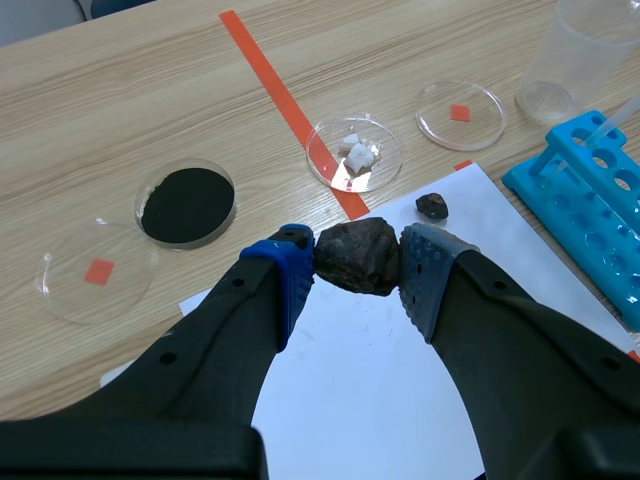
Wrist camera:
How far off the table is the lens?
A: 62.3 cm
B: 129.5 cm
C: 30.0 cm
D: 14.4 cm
C
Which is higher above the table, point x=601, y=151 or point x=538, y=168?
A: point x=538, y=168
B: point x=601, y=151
B
